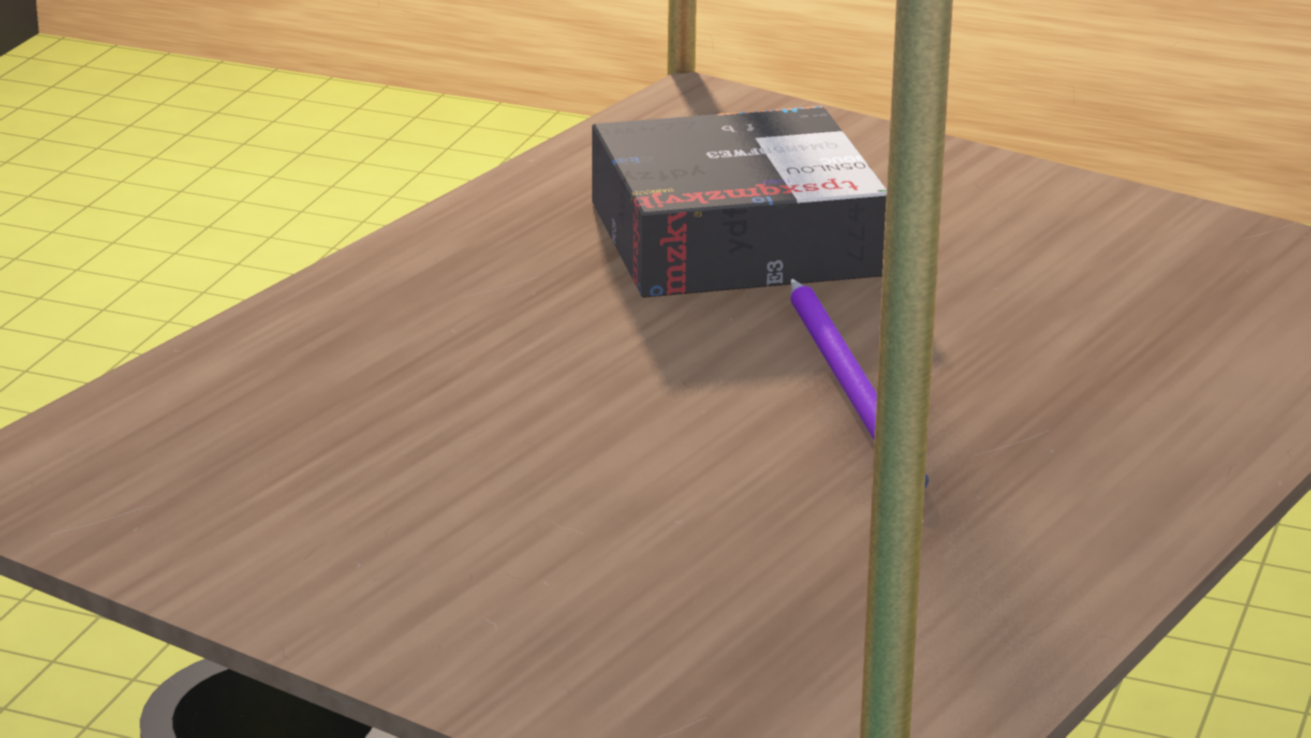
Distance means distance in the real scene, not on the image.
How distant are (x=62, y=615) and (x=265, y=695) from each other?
153 mm

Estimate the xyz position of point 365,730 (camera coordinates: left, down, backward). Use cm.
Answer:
(11.1, 13.8, -112.4)

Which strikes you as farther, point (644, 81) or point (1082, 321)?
point (644, 81)

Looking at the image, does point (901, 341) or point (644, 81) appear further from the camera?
point (644, 81)

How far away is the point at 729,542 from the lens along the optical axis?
2.479ft

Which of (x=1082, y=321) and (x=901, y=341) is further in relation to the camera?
(x=1082, y=321)

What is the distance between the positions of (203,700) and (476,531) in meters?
0.390

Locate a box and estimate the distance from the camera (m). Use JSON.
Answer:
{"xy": [737, 200], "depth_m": 0.882}

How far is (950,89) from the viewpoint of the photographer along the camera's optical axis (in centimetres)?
167.0

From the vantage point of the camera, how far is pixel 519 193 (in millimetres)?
957

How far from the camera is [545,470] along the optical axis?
789mm

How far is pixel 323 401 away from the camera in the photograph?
2.703 feet

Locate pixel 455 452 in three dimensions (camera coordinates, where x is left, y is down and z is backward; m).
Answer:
(0.054, 0.023, -0.798)

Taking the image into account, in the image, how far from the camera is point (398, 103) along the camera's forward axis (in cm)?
177.5

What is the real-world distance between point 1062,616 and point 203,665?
1.597 feet

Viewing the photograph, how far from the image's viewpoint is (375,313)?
2.871 feet

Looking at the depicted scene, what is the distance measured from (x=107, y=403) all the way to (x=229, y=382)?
0.035 metres

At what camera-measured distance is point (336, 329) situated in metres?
0.865
